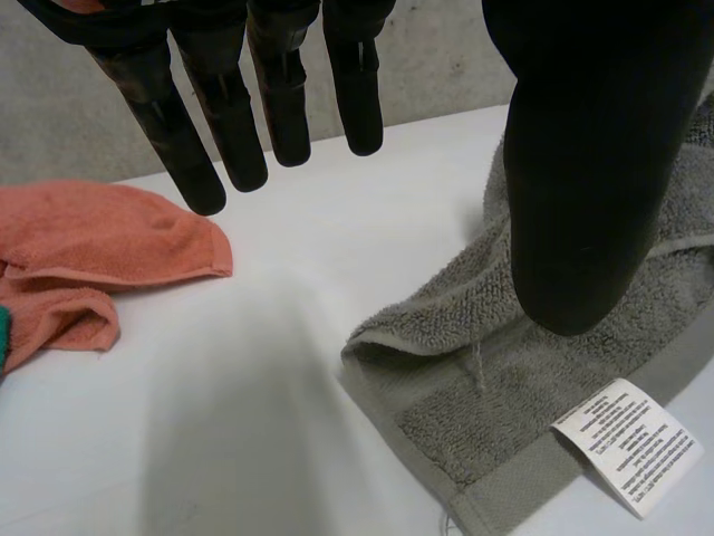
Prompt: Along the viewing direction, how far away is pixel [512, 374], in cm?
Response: Somewhere near 23.1cm.

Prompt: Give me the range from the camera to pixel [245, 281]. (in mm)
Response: The camera is 332mm from pixel [245, 281].

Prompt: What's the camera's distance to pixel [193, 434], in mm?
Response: Around 223mm.

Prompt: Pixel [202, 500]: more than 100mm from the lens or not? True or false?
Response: True

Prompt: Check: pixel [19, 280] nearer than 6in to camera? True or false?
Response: False

